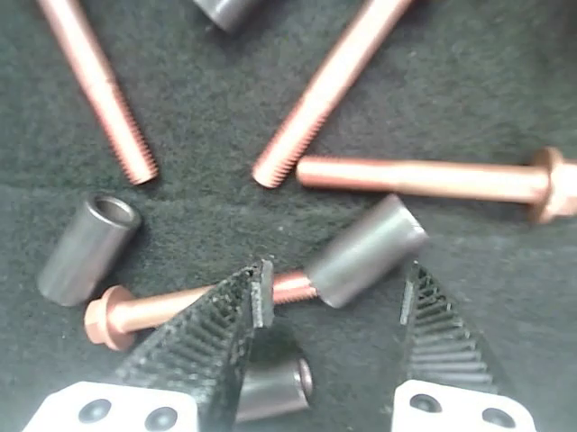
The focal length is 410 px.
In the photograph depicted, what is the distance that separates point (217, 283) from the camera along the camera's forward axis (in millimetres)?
136

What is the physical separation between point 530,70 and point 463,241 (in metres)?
0.051

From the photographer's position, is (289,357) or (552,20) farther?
(289,357)

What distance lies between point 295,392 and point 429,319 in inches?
1.99

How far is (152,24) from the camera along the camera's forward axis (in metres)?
0.122

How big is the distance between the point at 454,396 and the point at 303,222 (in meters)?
0.064

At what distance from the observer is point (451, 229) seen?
0.127 m

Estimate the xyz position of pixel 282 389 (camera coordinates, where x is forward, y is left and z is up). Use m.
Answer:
(0.128, 0.001, -0.056)

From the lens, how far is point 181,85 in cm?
12.5

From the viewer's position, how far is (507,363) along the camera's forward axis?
5.26 inches

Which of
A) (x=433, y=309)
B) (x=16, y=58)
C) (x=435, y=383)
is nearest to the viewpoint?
(x=435, y=383)

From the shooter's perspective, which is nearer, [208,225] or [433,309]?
[433,309]

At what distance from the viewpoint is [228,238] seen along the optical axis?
13.2 cm

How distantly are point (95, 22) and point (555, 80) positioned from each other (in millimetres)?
132

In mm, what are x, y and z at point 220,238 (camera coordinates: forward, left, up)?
(133, 21, -9)

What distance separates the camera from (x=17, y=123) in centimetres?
13.7

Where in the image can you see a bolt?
[181,306]

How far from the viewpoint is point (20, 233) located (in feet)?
0.476
